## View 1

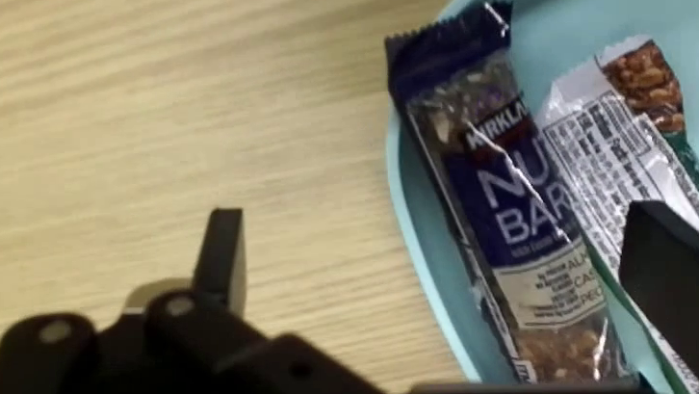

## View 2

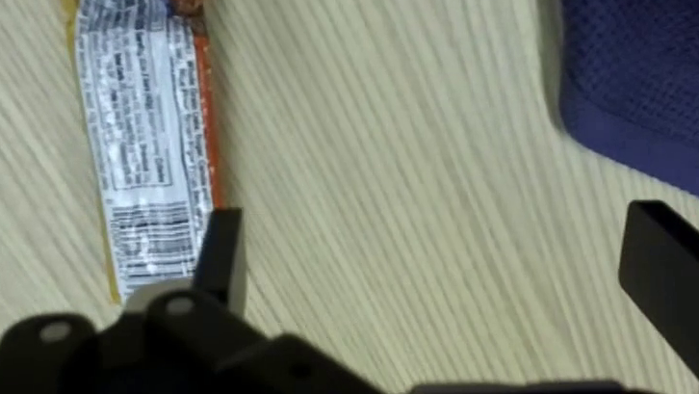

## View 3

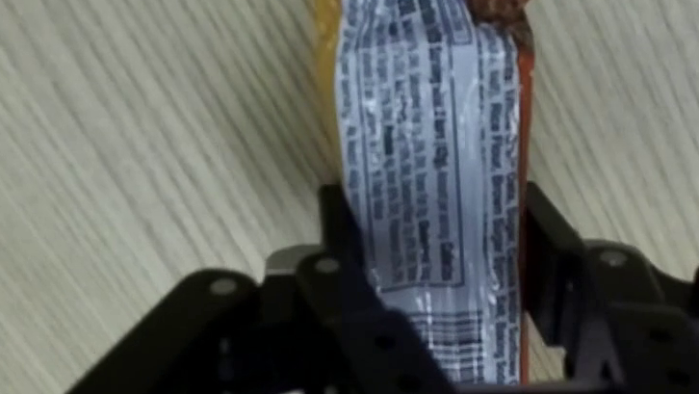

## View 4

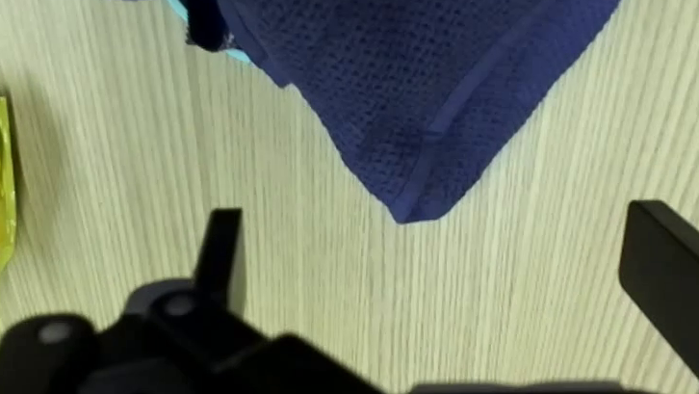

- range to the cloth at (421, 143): 28 cm
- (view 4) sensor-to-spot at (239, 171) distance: 34 cm
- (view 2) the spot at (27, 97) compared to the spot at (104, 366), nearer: the spot at (104, 366)
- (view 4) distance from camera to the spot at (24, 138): 34 cm
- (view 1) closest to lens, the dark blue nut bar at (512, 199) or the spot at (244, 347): the spot at (244, 347)
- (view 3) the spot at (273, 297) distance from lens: 13 cm
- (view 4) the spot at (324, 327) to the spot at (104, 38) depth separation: 9 cm
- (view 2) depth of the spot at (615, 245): 31 cm
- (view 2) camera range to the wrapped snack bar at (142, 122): 23 cm
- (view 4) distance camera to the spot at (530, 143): 33 cm
